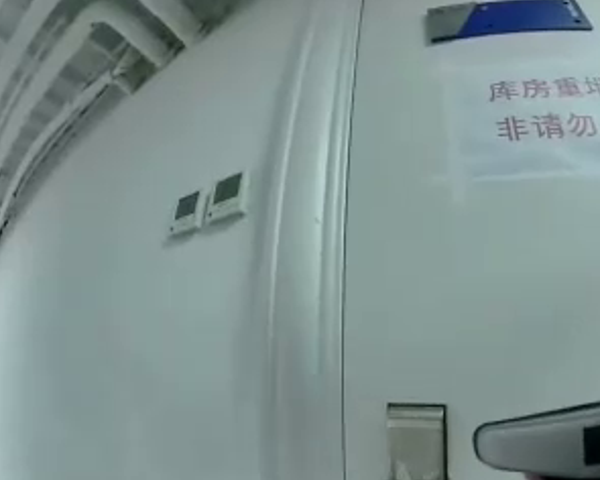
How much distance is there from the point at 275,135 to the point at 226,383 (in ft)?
1.42

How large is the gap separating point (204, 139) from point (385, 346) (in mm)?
633

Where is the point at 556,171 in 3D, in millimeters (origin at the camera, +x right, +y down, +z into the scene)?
(304, -109, 310)

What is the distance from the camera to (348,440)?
30.4cm

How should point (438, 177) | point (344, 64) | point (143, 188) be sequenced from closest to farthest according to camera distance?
1. point (438, 177)
2. point (344, 64)
3. point (143, 188)

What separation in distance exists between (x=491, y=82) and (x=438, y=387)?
46.1cm

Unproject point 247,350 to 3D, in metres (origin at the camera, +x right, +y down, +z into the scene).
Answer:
(-0.080, 0.151, 0.426)

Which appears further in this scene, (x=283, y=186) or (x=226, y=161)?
(x=226, y=161)

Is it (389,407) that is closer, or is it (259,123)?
(389,407)

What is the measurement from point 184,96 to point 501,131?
2.914ft

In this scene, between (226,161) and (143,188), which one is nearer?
(226,161)

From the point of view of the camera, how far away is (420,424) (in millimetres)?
271

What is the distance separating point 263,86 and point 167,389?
64.3cm

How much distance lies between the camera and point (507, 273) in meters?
0.29

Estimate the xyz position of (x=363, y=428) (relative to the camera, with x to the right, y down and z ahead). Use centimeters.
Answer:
(6.3, 21.3, 30.2)

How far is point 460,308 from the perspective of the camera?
305 millimetres

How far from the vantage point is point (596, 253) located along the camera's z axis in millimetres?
244

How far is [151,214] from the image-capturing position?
29.42 inches

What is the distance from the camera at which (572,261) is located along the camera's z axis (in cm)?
25.7

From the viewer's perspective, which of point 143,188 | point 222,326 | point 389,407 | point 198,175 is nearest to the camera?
point 389,407

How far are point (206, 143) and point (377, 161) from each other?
43.3 cm

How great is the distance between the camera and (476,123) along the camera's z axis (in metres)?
0.40

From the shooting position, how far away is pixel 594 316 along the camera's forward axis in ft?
0.72
